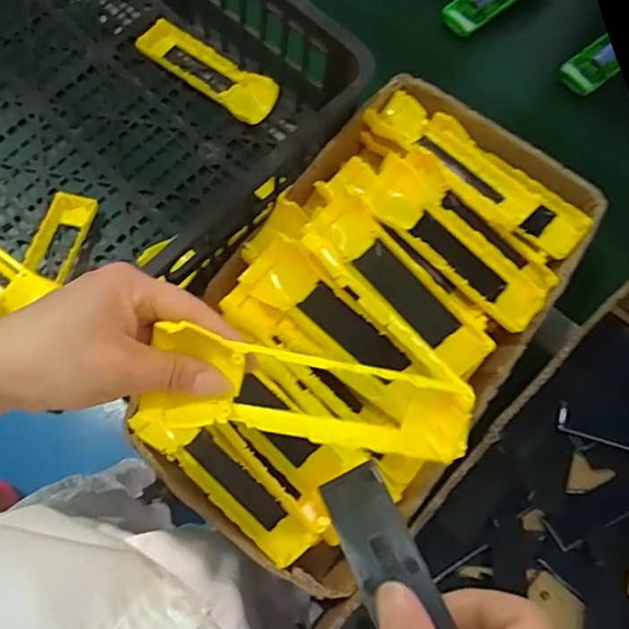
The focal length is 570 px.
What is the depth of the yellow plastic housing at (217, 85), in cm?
61.8
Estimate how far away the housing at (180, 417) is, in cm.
28.8
